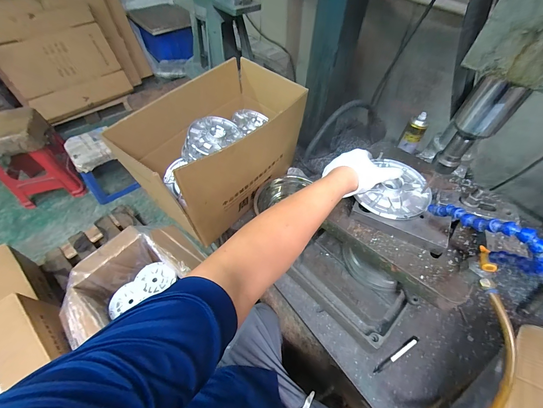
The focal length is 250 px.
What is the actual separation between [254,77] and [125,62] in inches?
73.65

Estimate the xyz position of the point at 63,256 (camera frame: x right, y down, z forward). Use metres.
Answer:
(-1.057, 0.265, 1.284)

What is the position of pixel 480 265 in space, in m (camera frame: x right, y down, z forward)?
(0.297, 0.087, 0.359)

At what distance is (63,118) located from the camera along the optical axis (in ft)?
5.675

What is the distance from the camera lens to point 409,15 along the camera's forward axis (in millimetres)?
942

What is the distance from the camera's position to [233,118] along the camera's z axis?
2.341 feet

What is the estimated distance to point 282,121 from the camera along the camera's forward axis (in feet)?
2.177

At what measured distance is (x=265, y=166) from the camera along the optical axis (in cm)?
75.2

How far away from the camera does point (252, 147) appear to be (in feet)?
1.955

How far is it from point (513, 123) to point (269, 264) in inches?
45.00

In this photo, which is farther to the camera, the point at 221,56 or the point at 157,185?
the point at 221,56

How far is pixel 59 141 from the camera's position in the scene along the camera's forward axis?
156.4cm

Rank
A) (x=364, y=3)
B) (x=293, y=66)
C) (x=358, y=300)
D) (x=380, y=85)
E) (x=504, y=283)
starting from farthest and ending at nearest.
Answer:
(x=293, y=66), (x=380, y=85), (x=504, y=283), (x=364, y=3), (x=358, y=300)

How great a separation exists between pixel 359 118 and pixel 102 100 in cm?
189.9

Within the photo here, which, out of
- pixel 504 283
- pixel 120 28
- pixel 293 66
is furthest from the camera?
pixel 120 28

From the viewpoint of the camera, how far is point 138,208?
161.1 cm

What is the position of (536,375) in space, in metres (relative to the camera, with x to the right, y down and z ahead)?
(0.463, 0.300, 0.442)

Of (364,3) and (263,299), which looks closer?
(364,3)

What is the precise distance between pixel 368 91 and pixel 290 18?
597mm

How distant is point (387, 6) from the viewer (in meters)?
0.957

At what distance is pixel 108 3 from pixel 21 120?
119.7 centimetres

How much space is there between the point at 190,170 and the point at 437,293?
49.7cm
